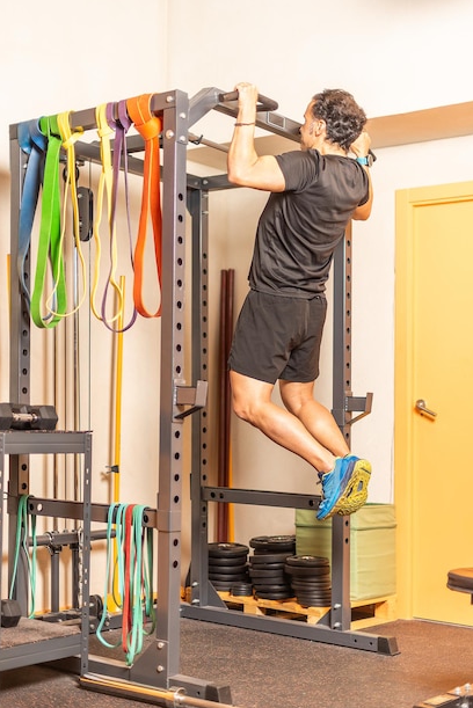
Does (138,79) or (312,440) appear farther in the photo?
(138,79)

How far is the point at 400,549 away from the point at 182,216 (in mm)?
2409

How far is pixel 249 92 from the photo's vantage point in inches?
142

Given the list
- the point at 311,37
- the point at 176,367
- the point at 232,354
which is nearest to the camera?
the point at 176,367

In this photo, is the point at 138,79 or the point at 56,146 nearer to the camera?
the point at 56,146

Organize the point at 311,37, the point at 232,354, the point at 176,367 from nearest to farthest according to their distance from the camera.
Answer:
the point at 176,367 < the point at 232,354 < the point at 311,37

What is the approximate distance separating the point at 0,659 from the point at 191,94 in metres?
3.34

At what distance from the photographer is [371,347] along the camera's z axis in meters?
5.16

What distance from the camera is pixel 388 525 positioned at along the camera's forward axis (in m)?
4.79

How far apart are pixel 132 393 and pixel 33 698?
2.07m

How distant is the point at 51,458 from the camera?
461cm

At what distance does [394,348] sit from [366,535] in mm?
1038

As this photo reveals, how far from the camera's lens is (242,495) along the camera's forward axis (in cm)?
467

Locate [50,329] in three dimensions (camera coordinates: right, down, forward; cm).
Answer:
(-91, -12, 463)

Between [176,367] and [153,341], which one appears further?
[153,341]

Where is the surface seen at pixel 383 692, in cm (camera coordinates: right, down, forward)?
(54, 125, 350)

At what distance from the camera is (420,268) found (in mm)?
5021

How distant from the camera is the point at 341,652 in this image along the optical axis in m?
4.11

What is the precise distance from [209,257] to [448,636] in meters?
2.55

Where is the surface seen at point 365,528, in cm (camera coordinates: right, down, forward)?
(63, 86, 464)

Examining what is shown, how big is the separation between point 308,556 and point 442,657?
2.86 ft

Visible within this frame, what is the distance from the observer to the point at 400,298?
198 inches

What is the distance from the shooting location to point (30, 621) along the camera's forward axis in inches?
142
